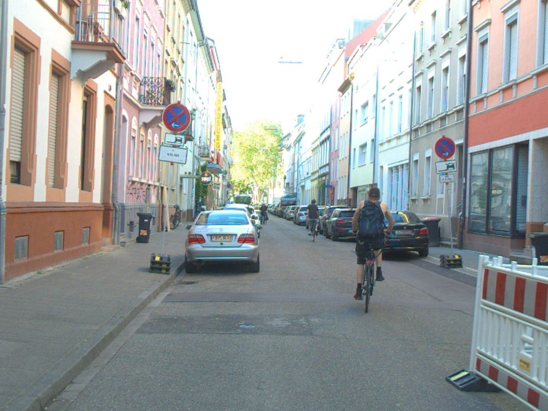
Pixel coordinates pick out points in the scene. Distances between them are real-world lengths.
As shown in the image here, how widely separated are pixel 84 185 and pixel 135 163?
709 cm

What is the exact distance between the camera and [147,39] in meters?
27.8

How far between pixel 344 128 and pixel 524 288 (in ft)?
193

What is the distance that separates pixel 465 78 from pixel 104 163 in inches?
624

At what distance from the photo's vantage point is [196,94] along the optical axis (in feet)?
172

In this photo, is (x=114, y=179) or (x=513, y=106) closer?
(x=114, y=179)

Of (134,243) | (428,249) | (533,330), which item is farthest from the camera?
(428,249)

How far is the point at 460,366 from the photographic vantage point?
753cm

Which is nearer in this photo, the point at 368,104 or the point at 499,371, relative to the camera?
the point at 499,371

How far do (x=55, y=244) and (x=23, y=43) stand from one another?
12.9ft

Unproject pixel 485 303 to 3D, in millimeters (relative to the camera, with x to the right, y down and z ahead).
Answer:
(1877, 829, 6819)

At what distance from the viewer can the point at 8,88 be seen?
11801 millimetres

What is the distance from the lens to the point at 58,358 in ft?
23.1

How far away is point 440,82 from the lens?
3310 centimetres

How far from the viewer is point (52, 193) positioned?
15.0 metres

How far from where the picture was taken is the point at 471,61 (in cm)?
2832

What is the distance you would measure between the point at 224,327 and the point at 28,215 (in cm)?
525

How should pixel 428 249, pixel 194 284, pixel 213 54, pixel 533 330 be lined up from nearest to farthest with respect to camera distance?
pixel 533 330, pixel 194 284, pixel 428 249, pixel 213 54

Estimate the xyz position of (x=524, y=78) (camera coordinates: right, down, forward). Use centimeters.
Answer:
(745, -360, 2282)

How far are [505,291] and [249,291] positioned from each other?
25.2ft

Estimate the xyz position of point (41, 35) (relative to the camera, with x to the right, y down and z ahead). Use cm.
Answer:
(-416, -290, 1368)

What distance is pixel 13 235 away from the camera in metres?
12.3

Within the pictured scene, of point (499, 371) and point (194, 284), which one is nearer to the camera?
point (499, 371)
